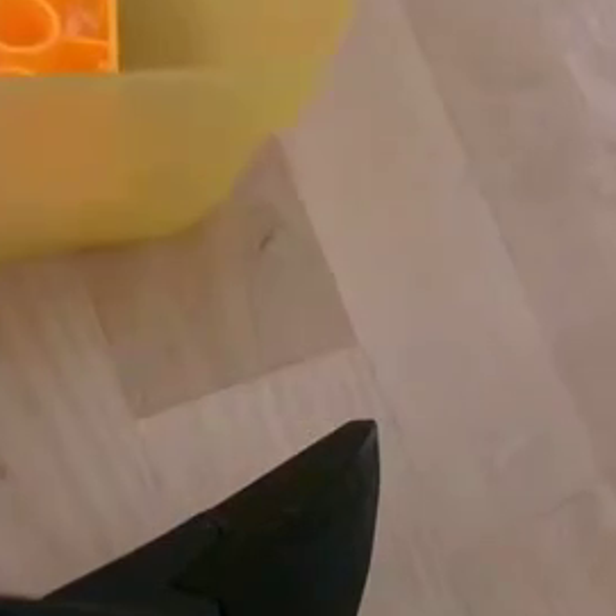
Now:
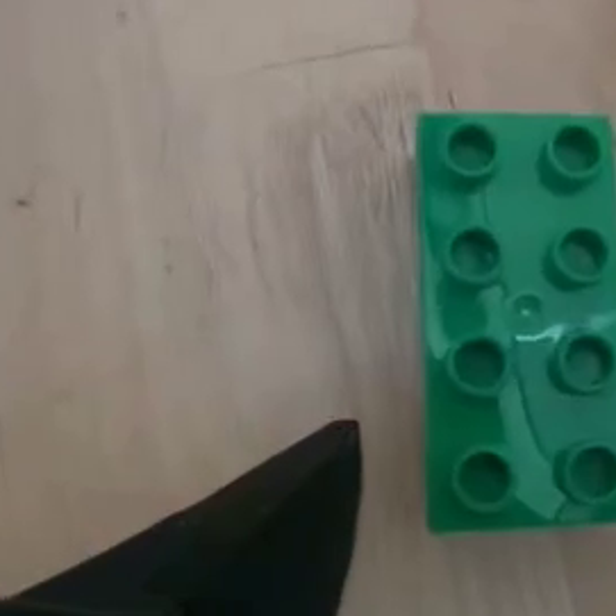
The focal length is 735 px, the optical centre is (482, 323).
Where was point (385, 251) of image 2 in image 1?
out of view
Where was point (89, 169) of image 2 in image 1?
out of view
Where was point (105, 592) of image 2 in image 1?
on the gripper
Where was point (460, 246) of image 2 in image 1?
out of view
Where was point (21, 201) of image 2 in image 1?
out of view
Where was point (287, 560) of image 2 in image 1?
on the gripper
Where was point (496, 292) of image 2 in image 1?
out of view
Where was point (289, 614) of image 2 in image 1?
on the gripper
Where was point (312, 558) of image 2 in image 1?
on the gripper
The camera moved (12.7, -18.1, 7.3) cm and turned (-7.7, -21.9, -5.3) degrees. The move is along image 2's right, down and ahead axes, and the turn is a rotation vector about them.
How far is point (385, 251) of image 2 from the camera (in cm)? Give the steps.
Match in image 1: out of view, so can't triangulate
Estimated depth ≈ 11.8 cm
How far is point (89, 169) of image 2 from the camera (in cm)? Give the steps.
Match in image 1: out of view, so can't triangulate
Estimated depth ≈ 11.5 cm
